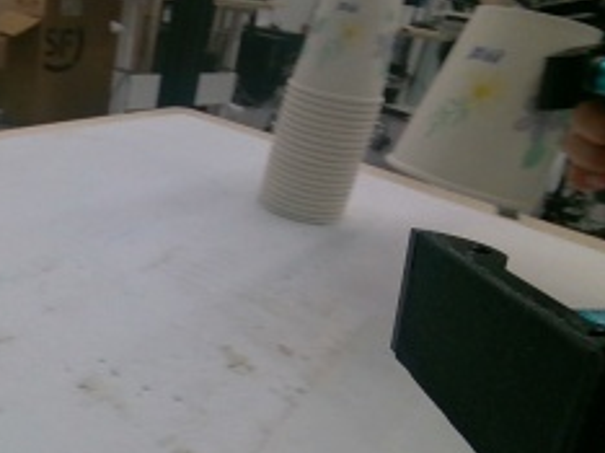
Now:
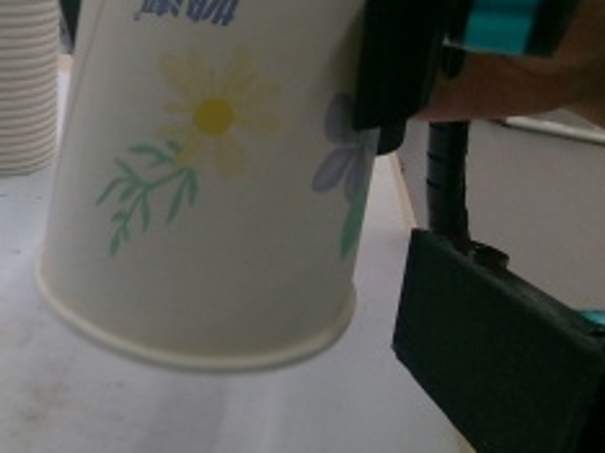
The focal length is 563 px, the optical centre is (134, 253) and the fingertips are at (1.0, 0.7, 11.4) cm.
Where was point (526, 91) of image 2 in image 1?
out of view
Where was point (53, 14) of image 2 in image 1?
[375, 115]
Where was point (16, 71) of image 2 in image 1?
[338, 149]
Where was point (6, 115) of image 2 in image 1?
[322, 178]
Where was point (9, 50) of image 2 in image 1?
[338, 134]
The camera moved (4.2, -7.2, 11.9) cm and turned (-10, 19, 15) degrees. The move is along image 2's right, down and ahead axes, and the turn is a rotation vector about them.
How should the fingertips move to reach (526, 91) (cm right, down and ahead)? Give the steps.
Match in image 1: out of view, so can't triangulate
Estimated depth ≈ 20.3 cm
Right of the camera ≈ 14.3 cm
Down from the camera ≈ -5.9 cm
Offset = (right, down, depth) − fingertips = (14.3, -5.9, 20.3) − (1.0, 0.7, 11.4) = (13.3, -6.6, 8.9) cm
If I closed now, would that point be between the fingertips? no
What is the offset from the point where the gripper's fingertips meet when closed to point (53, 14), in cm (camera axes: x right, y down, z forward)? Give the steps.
Match in image 1: (375, 115)
Lens distortion: small
Without the rotation = (375, 115) rotated by (10, -19, -15) degrees = (130, -15)
Parallax in x = 130 − 53 = 77 px
Pixels from centre = 130 − 134 = -4 px
Depth = (focal length × move right − pixels from centre × move ahead) ÷ parallax = (563 × 4.2 − (-4) × 11.9) ÷ 77 = (2364.6 − (-47.6)) ÷ 77 = 2412.2 ÷ 77 = 31.3 cm
Right of the camera = (x − centre x) × depth ÷ focal length = (53 − 134) × 31.3 ÷ 563 = -4.5 cm
Down from the camera = (y − centre y) × depth ÷ focal length = (14 − 253) × 31.3 ÷ 563 = -13.3 cm
Offset = (right, down, depth) − fingertips = (-4.5, -13.3, 31.3) − (1.0, 0.7, 11.4) = (-5.5, -14.0, 19.9) cm
If I closed now, would that point be between the fingertips? no
